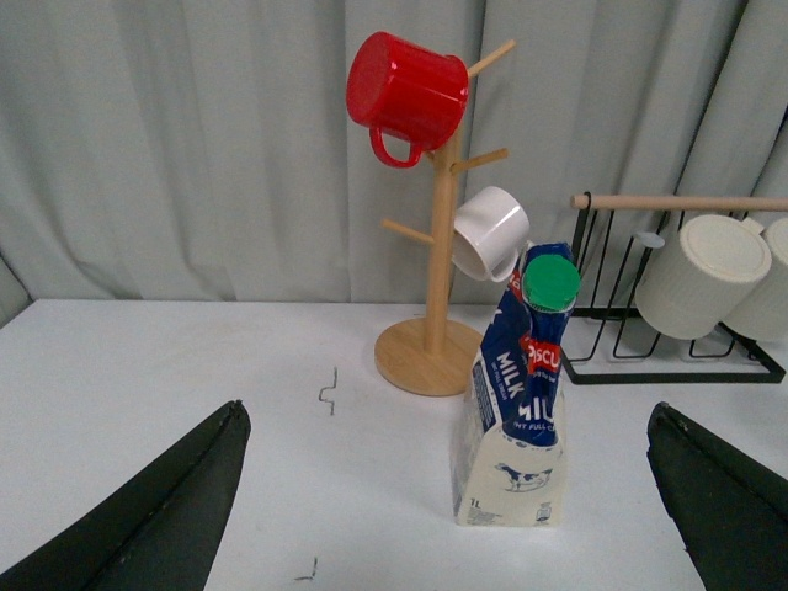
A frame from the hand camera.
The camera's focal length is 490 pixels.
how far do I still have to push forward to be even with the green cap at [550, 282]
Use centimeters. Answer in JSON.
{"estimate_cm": 16.1}

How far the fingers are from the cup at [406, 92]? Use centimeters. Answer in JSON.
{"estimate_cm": 29.9}

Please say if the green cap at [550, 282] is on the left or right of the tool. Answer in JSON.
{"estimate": "right"}

